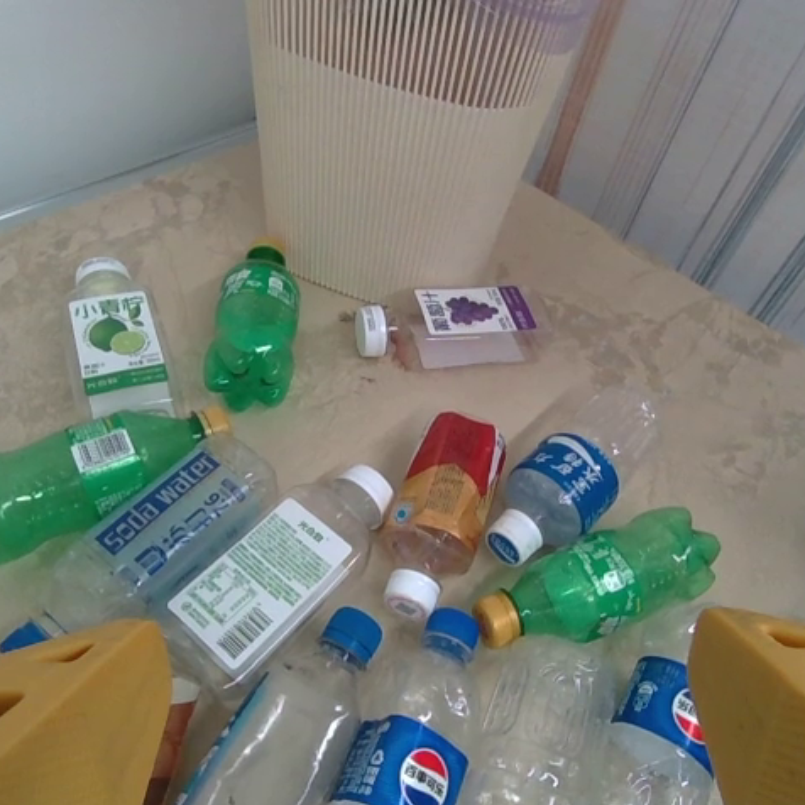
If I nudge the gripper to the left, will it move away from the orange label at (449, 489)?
yes
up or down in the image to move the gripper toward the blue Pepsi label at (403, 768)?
down
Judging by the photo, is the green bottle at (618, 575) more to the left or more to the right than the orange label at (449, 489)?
right
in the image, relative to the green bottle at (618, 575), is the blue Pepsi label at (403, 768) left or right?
left
